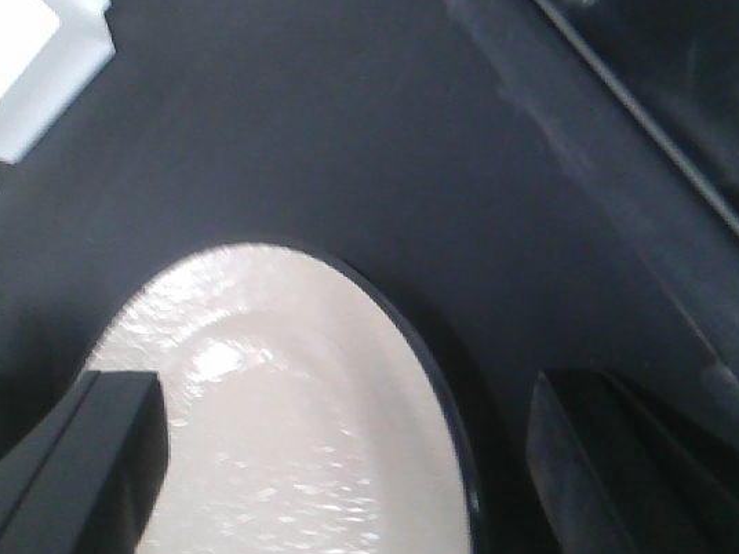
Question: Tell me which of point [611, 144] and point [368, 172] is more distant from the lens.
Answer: Point [368, 172]

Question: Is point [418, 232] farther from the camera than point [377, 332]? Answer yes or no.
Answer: Yes

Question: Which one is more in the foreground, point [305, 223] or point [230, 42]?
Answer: Point [305, 223]

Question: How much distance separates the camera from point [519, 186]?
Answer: 10.2in

